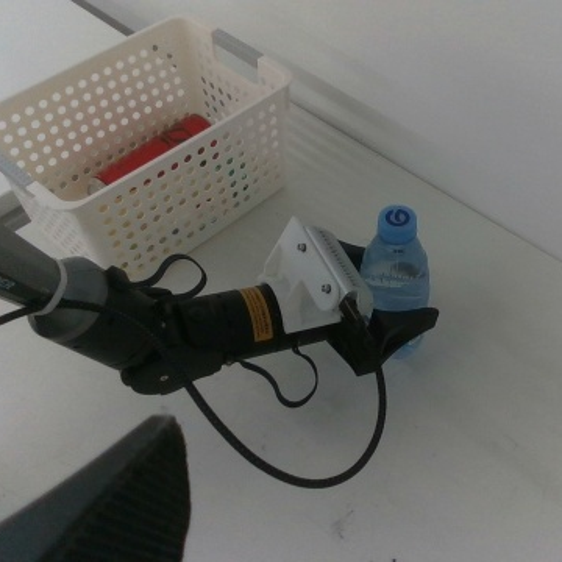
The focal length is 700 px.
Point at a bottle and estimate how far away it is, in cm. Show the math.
Location: (394, 259)
Endpoints: (364, 257), (426, 257)
Size in pixels = 426 - 364 = 62 px
Real size ≈ 5.2 cm
Depth = focal length · real size / size in pixels = 700 · 5.2 / 62 = 58.7 cm
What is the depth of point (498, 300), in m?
0.72
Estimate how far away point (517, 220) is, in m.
0.76
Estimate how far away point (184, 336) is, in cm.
50.1
